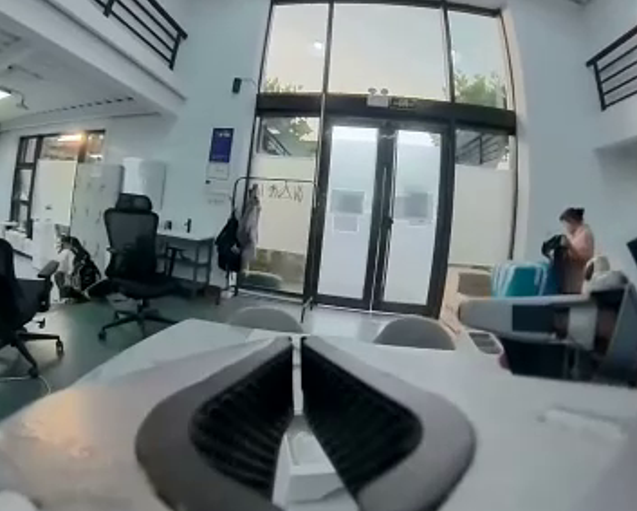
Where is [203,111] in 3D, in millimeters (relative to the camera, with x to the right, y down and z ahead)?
(-1428, -1762, 2865)

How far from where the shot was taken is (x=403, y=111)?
2.880 meters

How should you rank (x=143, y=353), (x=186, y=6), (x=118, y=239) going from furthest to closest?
(x=186, y=6) → (x=118, y=239) → (x=143, y=353)

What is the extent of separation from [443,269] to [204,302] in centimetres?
272.8

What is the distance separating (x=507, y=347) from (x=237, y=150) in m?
3.181

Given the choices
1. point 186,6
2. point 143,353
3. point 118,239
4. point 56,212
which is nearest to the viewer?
point 143,353

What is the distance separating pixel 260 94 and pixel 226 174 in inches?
44.75

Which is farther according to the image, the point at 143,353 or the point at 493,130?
the point at 493,130

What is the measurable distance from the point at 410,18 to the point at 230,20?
2482mm

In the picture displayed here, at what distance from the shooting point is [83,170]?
2715mm

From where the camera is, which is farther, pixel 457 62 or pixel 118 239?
pixel 457 62

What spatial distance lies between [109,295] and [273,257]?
189.0 centimetres

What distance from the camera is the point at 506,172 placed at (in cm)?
295.3

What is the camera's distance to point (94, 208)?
2.756 metres

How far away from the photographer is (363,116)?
9.669 ft

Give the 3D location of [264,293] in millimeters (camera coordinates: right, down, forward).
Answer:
(-658, 478, 3349)

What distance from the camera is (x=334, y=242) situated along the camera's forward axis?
3228 mm

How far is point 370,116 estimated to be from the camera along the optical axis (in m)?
2.933

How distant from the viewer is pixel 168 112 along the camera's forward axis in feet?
9.156

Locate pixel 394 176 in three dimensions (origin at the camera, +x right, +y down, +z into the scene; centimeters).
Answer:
(90.2, -90.6, 306.3)

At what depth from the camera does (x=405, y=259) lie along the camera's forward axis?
3.189m

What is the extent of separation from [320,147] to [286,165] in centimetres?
47.2
